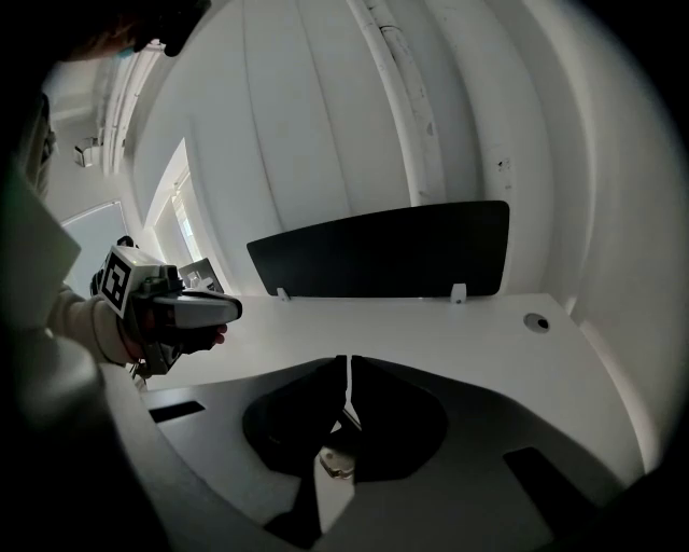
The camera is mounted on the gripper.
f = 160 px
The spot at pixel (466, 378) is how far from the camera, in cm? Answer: 22.1 centimetres
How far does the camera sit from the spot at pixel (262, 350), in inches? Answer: 15.9 inches
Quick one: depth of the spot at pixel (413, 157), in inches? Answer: 12.1 inches
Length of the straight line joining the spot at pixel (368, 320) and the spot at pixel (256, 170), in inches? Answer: 27.9 inches
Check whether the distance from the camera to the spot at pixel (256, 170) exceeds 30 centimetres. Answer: yes
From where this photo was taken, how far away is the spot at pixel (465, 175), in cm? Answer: 33.4 centimetres
